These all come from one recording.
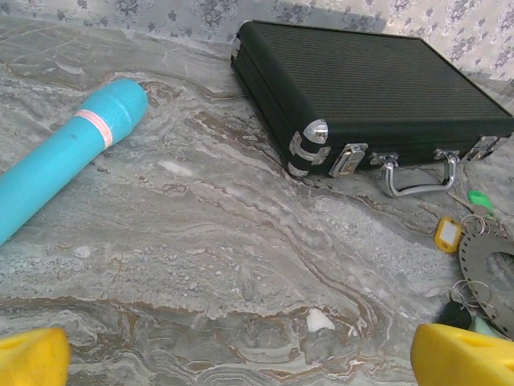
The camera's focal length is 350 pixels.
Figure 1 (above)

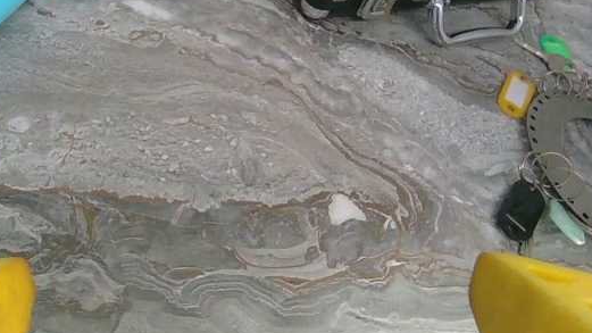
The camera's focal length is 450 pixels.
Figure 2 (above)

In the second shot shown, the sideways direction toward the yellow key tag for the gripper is right.
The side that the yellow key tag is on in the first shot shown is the right.
